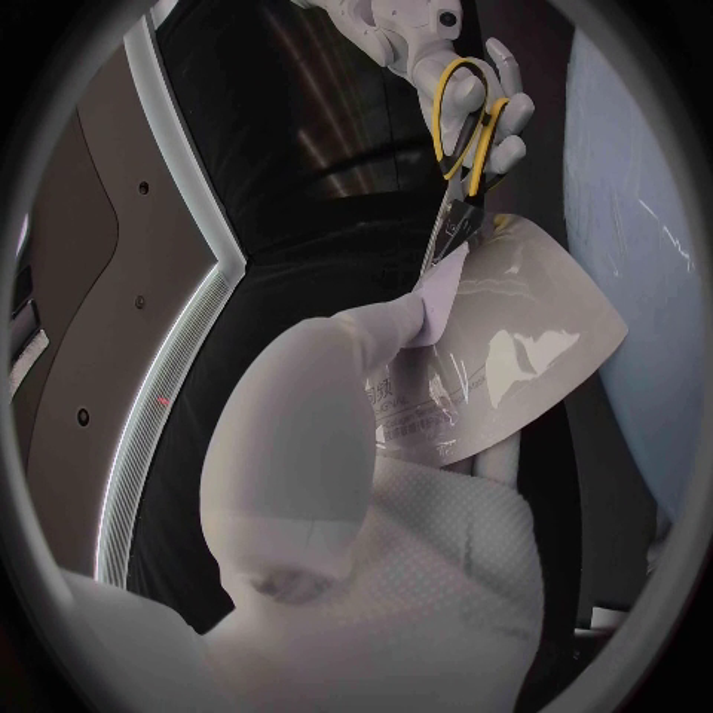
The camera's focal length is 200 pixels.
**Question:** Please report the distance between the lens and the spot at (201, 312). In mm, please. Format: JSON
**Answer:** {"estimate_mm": 951}

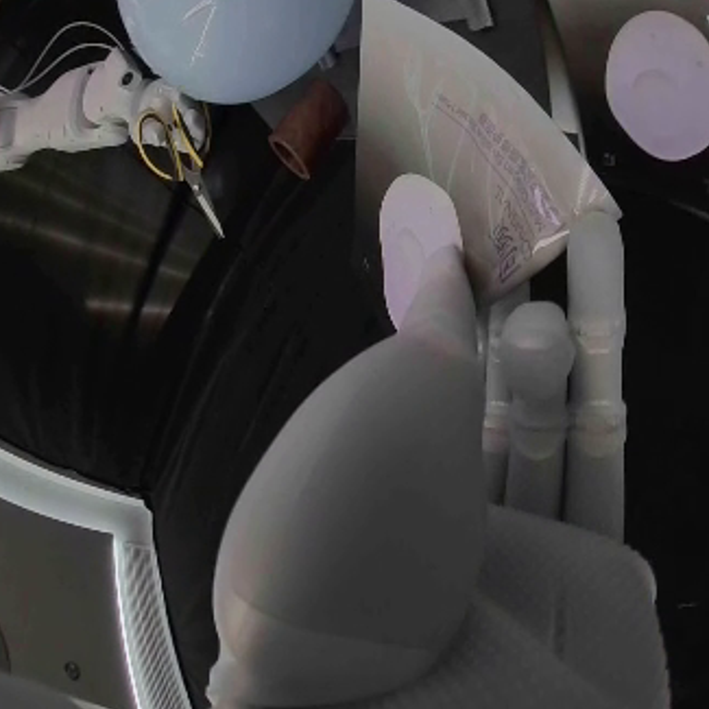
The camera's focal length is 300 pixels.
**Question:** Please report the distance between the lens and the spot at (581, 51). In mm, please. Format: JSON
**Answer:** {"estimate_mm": 124}

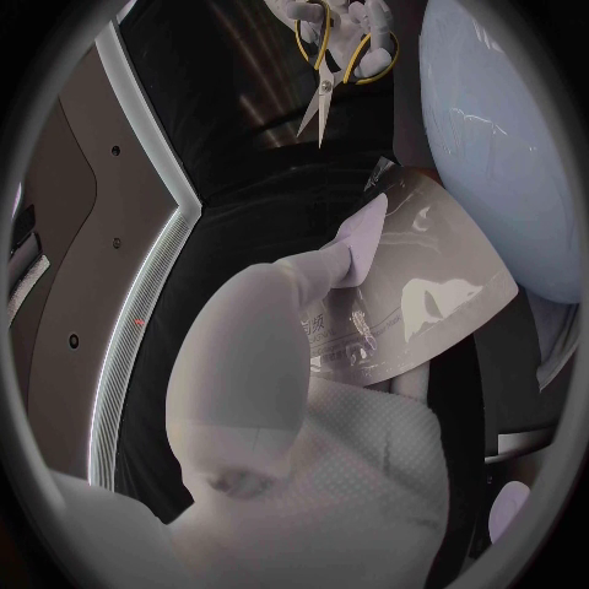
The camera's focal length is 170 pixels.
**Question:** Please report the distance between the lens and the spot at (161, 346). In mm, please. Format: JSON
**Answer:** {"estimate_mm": 738}

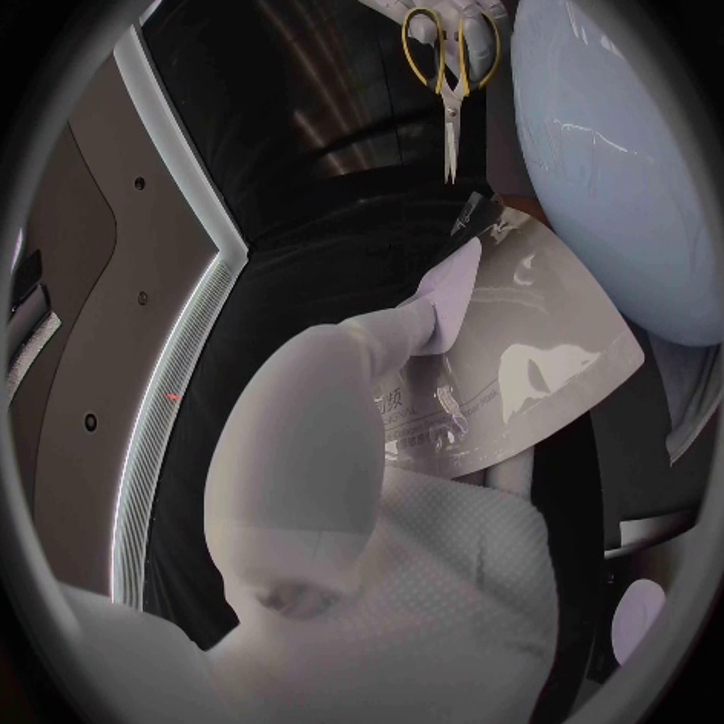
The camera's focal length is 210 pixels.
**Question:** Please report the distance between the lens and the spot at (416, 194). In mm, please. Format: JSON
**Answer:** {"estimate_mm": 989}

